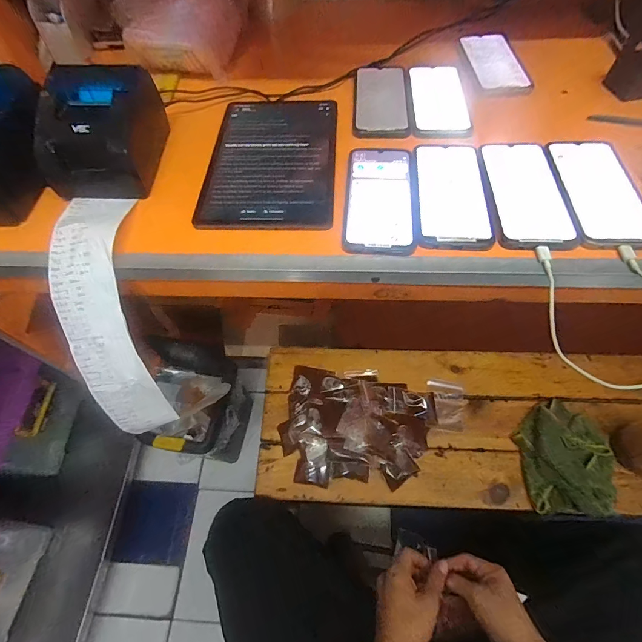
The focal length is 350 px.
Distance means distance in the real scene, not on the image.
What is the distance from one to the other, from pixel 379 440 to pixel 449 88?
569 millimetres

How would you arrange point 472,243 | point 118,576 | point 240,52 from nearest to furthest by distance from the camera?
point 472,243, point 240,52, point 118,576

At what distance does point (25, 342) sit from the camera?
1.761 ft

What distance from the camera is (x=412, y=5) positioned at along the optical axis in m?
0.69

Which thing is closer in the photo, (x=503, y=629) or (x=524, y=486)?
(x=503, y=629)

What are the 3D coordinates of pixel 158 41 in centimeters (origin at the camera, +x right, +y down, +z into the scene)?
(-24.1, -41.4, 52.0)

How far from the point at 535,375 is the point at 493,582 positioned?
0.40 m

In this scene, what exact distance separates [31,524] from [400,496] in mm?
917

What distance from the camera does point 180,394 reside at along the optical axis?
87.6cm

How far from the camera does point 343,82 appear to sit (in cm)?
54.7

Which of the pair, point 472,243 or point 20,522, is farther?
point 20,522

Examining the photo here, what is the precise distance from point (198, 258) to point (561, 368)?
0.72m

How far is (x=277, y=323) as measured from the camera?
80.2cm

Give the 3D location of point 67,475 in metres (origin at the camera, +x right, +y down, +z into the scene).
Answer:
(-0.691, 0.420, 0.952)

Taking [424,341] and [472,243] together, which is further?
[424,341]

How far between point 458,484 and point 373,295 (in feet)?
1.35

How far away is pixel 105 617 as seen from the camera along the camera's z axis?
2.813 ft

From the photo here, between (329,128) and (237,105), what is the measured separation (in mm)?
150

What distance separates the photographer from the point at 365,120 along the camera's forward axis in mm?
494

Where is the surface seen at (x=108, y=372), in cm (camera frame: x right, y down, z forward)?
(-25.1, 6.0, 41.2)

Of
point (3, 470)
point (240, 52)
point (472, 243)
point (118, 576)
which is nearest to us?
point (472, 243)

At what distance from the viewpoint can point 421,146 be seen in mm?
454

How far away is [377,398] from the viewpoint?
2.174ft
